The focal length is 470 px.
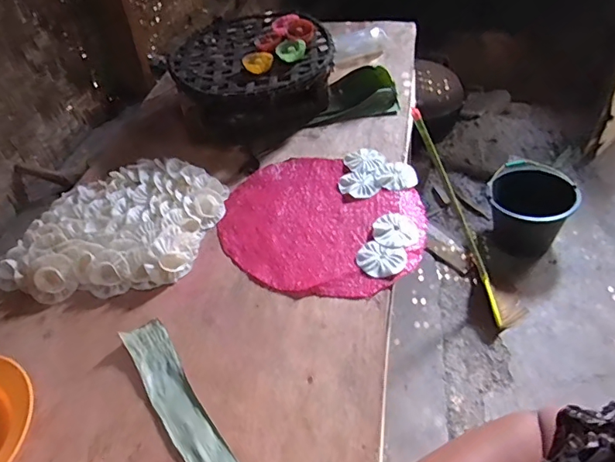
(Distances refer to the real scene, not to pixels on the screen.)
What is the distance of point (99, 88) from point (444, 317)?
1.382m

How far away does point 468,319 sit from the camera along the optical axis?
67.97 inches

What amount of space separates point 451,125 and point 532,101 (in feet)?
1.443

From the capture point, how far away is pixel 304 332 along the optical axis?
658 mm

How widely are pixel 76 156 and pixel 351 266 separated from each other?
82.1 centimetres

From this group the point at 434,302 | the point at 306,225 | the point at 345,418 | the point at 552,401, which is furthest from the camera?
the point at 434,302

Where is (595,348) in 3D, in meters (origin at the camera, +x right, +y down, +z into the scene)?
(0.979, 0.399, 1.584)

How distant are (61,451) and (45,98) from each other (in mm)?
848

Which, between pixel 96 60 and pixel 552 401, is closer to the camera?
pixel 96 60

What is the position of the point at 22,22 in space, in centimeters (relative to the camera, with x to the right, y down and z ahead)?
(-61.6, -45.1, 100.6)

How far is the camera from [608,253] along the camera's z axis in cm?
188.0

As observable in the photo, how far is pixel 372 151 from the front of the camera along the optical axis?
936 mm

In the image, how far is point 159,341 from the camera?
66.6cm

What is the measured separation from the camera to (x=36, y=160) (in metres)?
1.076

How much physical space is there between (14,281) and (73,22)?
717 millimetres

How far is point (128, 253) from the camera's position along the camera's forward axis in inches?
29.22

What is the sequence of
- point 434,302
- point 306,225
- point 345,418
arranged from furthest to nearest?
1. point 434,302
2. point 306,225
3. point 345,418

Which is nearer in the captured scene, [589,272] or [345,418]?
[345,418]

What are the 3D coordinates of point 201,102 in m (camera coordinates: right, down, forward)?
(-0.217, -0.263, 0.955)

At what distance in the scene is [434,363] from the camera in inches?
64.49

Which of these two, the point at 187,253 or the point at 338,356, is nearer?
the point at 338,356

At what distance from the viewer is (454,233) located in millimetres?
2032

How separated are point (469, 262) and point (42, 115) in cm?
154.6
